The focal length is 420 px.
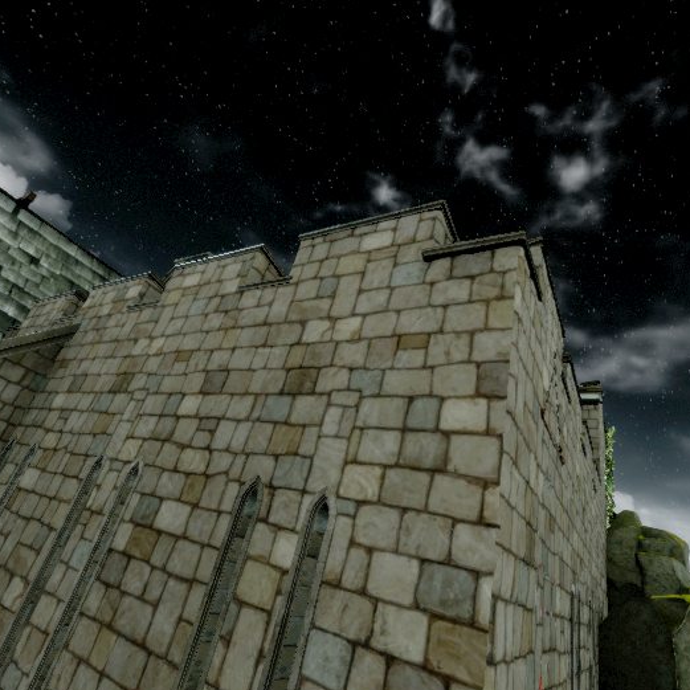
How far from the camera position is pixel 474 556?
3222mm

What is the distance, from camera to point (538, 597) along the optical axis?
4347 millimetres

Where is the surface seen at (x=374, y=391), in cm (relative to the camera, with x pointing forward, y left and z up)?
(448, -31, -49)

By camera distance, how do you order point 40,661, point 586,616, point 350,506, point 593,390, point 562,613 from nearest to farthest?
1. point 350,506
2. point 40,661
3. point 562,613
4. point 586,616
5. point 593,390

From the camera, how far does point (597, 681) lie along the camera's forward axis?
9.83m

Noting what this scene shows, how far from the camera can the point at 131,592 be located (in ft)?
15.6

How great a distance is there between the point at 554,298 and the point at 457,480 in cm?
404

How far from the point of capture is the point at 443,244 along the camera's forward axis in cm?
539

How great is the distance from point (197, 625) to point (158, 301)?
5.74 meters

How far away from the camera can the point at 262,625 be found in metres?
3.80

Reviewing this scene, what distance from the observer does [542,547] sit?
4.66 meters

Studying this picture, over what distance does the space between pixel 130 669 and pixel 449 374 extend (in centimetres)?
437

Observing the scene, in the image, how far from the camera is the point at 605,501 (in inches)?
647

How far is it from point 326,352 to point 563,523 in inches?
172

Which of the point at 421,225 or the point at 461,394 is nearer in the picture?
the point at 461,394

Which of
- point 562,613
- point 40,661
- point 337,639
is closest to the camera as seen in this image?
point 337,639

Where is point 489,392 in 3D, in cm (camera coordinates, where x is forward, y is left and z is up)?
(383, -132, -43)

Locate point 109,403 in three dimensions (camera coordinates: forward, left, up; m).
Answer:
(7.13, 3.94, -0.98)

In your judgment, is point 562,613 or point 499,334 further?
point 562,613

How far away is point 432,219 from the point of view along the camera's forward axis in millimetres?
5398

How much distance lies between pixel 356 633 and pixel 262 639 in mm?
952

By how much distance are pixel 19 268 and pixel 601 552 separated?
795 inches

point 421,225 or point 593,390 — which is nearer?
point 421,225
